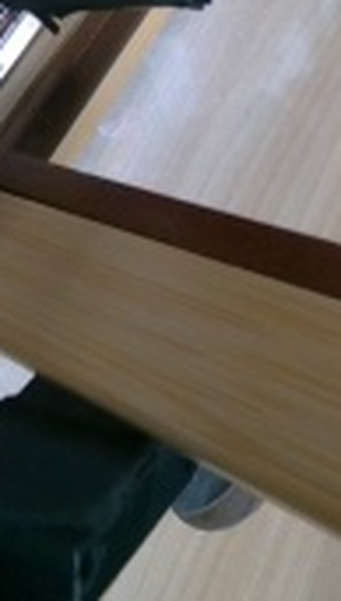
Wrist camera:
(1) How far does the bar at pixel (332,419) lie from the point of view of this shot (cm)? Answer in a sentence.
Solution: The bar at pixel (332,419) sits about 6.8 cm away.
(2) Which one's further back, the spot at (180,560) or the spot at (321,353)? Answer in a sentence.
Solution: The spot at (180,560) sits farther back.
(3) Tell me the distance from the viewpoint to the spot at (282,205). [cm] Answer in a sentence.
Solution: The camera is 25.6 cm from the spot at (282,205).
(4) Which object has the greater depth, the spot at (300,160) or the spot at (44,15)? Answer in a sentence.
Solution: The more distant is the spot at (300,160).
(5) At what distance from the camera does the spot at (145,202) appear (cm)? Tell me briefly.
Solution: About 9.2 cm from the camera.
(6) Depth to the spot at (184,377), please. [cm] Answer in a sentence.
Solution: I'd say 7.5 cm.
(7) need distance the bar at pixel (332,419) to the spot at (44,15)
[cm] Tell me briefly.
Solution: Around 7.7 cm, point to point.
